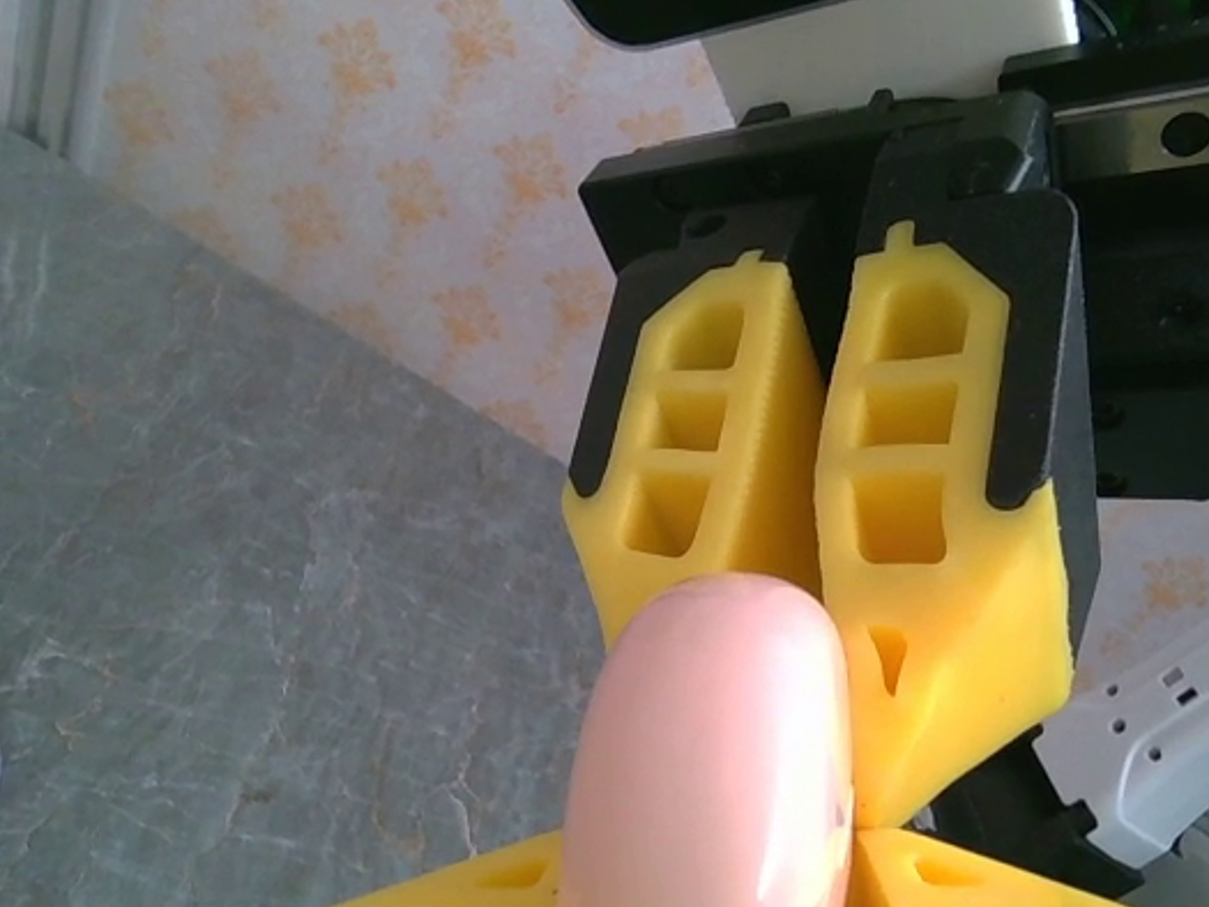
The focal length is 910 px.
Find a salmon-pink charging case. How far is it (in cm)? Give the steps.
Pixel: (710, 786)
Edge pixels: (566, 822), (848, 842)
Apparent size = √((848 − 566)² + (842 − 822)²) = 283 px
True size ≈ 2.1 cm
Distance from the camera = focal length × true size ÷ apparent size = 910 × 2.1 ÷ 283 = 6.8 cm
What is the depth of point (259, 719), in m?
0.389
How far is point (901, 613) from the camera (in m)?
0.091
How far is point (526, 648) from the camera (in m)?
0.508
